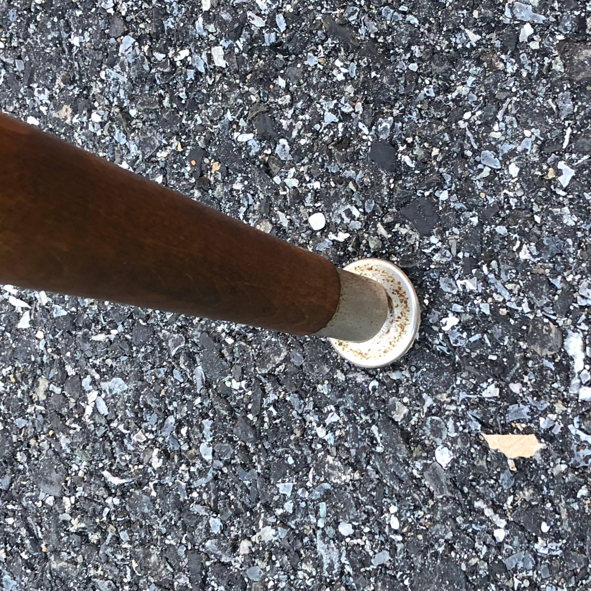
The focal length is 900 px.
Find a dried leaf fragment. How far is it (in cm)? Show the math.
Location: (514, 445)
Opposite edges: (486, 441), (544, 446)
Apparent size = √((544 − 486)² + (446 − 441)²) = 58 px
Real size ≈ 2.0 cm
Distance from the camera = focal length × real size ÷ apparent size = 900 × 2.0 ÷ 58 = 31.0 cm
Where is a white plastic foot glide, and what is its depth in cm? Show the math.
Location: (395, 320)
Opposite edges: (376, 367), (393, 265)
Apparent size = √((393 − 376)² + (367 − 265)²) = 103 px
Real size ≈ 3.6 cm
Distance from the camera = focal length × real size ÷ apparent size = 900 × 3.6 ÷ 103 = 31.5 cm
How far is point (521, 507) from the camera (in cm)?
30.0
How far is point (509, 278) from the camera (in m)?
0.31
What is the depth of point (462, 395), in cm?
31.2
